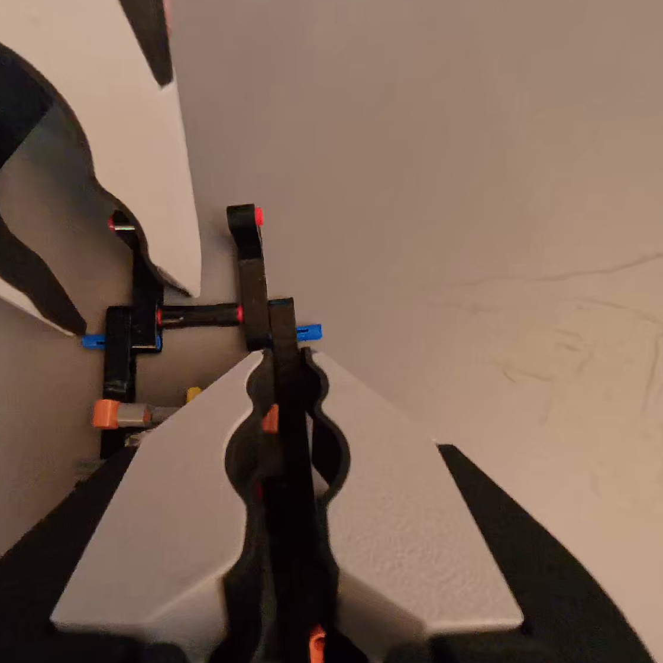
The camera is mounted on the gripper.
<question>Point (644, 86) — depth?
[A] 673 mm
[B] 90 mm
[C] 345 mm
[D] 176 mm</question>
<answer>D</answer>
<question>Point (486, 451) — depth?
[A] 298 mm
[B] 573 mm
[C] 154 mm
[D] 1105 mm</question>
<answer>C</answer>
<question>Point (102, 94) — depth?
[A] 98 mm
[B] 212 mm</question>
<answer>A</answer>
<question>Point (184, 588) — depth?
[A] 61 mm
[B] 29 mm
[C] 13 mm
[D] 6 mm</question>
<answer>A</answer>
